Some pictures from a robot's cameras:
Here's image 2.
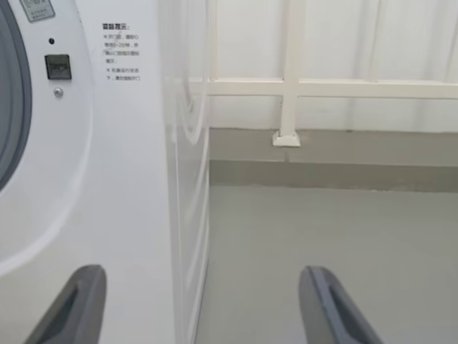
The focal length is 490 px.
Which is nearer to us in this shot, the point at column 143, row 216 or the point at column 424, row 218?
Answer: the point at column 143, row 216
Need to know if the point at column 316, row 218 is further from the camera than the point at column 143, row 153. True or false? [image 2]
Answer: true
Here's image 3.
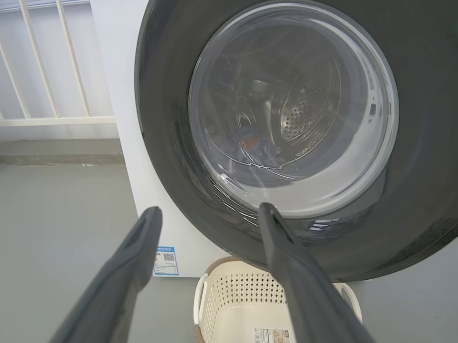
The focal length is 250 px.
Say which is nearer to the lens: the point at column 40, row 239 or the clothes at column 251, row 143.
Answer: the clothes at column 251, row 143
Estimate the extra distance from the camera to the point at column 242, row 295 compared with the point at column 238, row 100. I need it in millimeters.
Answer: 145 mm
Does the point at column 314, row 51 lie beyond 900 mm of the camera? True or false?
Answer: false
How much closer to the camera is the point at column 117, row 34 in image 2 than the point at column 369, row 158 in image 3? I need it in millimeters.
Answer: 85 mm
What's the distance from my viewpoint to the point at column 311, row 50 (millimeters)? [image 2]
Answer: 1192 mm
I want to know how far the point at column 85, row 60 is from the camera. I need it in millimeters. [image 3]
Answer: 1020 mm
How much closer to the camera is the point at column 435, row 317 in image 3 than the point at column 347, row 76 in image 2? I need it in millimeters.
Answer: 682 mm
